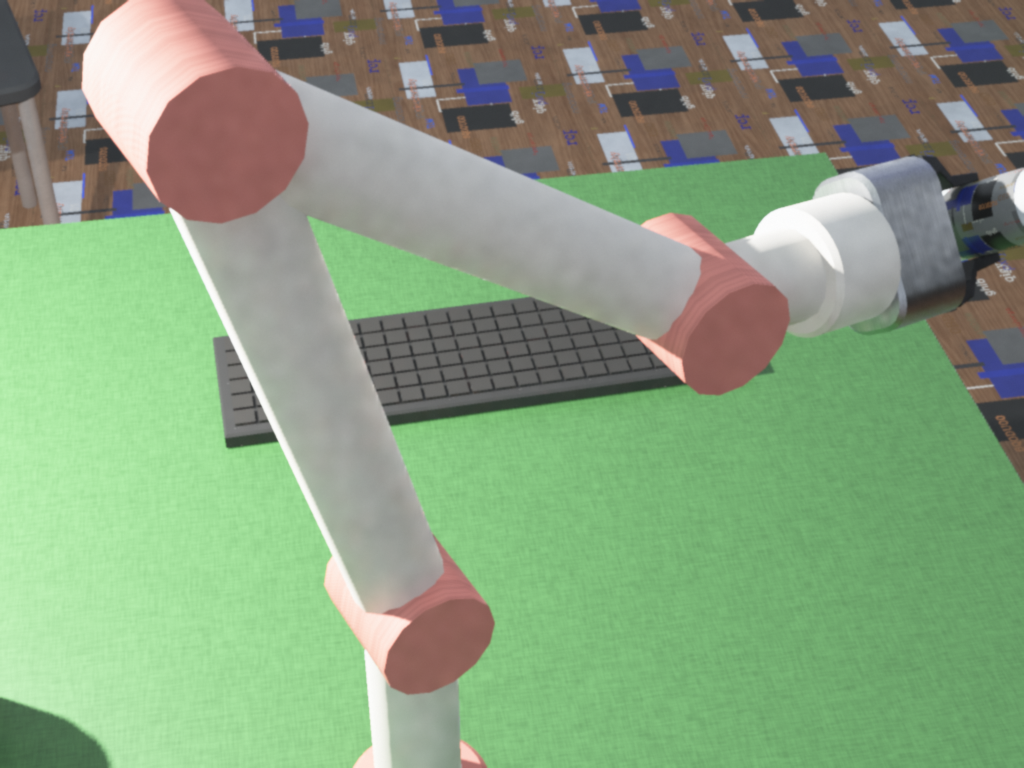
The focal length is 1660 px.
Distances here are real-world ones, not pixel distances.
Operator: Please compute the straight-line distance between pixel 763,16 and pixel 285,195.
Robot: about 3.22 m
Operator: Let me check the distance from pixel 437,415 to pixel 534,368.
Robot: about 0.09 m
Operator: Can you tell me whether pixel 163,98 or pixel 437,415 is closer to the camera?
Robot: pixel 163,98
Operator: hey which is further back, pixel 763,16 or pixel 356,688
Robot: pixel 763,16
